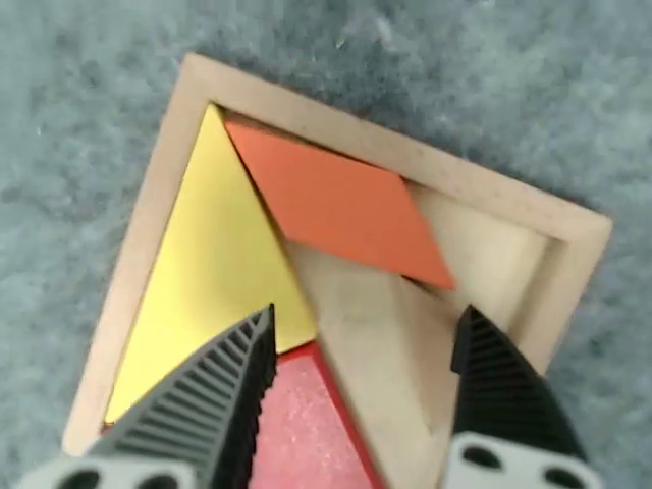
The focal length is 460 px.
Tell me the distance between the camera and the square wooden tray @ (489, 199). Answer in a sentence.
The square wooden tray @ (489, 199) lies at roughly 12.3 cm from the camera.
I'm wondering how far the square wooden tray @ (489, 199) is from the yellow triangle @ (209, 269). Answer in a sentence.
The segment joining the yellow triangle @ (209, 269) and the square wooden tray @ (489, 199) has a length of 7.9 cm.
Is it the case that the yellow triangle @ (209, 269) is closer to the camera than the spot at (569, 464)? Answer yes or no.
No.
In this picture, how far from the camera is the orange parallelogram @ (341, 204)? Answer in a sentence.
Measured from the camera, the orange parallelogram @ (341, 204) is 12.4 cm away.
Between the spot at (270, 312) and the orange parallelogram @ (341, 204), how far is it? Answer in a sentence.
A string stretched from the orange parallelogram @ (341, 204) to the spot at (270, 312) would measure 3.5 cm.
